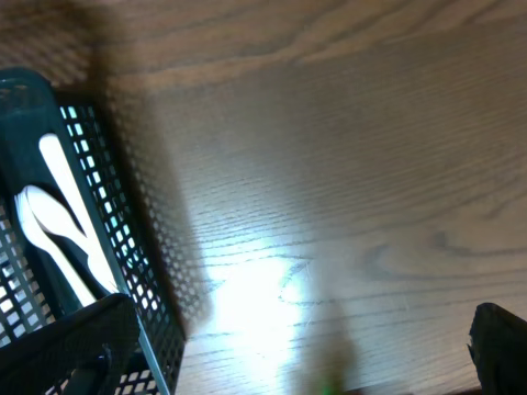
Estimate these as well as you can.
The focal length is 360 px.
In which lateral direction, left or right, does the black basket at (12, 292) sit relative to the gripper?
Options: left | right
left
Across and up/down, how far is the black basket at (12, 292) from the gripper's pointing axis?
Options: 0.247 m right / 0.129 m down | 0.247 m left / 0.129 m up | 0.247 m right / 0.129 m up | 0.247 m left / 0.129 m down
0.247 m left / 0.129 m down
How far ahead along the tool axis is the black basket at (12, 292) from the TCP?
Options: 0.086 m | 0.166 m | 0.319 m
0.166 m
